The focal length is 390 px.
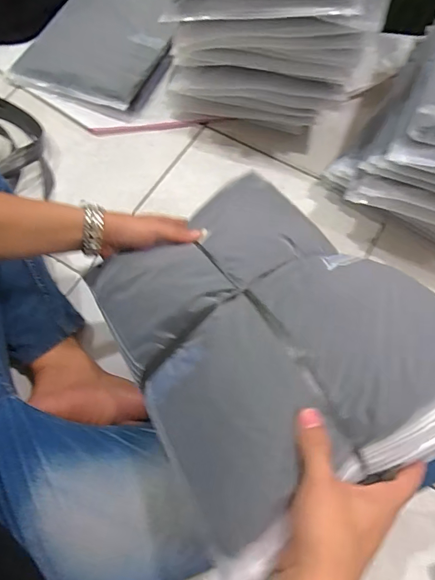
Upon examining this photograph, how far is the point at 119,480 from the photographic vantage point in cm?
41.3

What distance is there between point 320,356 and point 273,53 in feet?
1.633

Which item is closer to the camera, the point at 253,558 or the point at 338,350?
the point at 253,558

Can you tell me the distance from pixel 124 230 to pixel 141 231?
0.021 m

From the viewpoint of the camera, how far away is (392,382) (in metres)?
0.322

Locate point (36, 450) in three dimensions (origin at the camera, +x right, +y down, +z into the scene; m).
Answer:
(-0.203, 0.180, 0.427)

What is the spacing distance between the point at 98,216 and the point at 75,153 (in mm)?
358

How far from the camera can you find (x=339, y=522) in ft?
0.887

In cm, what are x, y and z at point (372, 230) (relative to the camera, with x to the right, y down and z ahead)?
(27.9, -10.7, 73.0)

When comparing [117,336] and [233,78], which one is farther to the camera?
[233,78]

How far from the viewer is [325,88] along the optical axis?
0.667 m

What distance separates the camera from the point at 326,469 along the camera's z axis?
283mm

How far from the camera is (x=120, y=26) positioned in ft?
2.764

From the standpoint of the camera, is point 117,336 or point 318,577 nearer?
point 318,577

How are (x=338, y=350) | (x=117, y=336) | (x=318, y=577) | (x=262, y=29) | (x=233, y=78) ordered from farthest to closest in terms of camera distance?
(x=233, y=78) → (x=262, y=29) → (x=117, y=336) → (x=338, y=350) → (x=318, y=577)

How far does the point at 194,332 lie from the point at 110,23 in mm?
793

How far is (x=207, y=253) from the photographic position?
43.7cm

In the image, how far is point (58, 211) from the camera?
44.0 cm

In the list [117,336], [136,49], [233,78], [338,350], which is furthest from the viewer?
[136,49]

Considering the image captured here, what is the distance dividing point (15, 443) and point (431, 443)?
1.362 feet

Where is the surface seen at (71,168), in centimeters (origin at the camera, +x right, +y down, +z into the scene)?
(-28.0, -23.2, 74.6)

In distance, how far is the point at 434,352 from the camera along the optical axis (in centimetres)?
31.9

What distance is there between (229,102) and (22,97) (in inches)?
16.70
